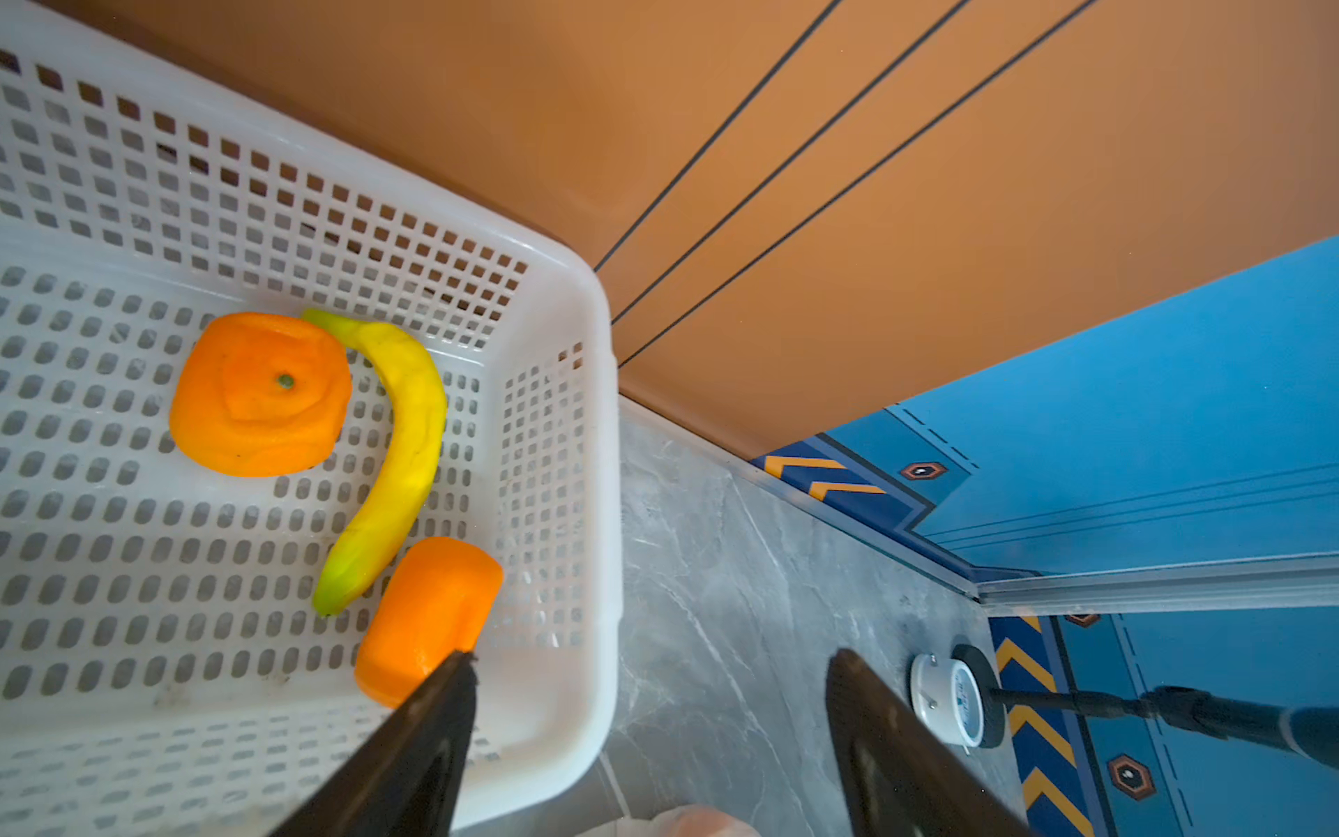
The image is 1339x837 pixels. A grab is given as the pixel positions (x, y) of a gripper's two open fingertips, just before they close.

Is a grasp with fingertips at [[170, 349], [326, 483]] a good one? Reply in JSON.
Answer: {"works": true}

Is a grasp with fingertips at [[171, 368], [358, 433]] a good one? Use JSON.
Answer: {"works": true}

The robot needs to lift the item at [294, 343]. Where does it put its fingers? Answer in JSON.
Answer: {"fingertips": [[158, 380], [364, 423]]}

